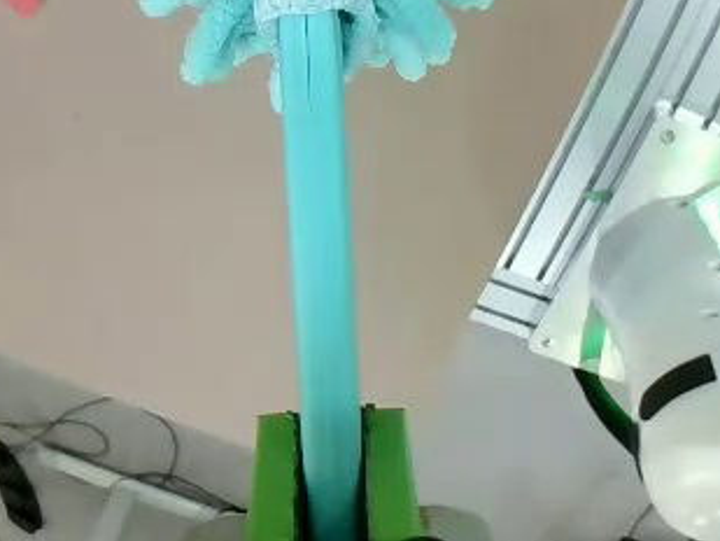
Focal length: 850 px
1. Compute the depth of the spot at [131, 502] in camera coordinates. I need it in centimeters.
I'd estimate 202.4 cm.
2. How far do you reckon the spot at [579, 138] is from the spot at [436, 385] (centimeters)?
~21.1 cm
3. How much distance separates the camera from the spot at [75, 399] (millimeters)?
Roughly 1925 mm.
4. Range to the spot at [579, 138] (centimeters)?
I'd estimate 61.5 cm.
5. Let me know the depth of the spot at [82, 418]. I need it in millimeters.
1962 mm, roughly.
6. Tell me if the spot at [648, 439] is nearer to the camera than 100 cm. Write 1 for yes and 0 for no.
1
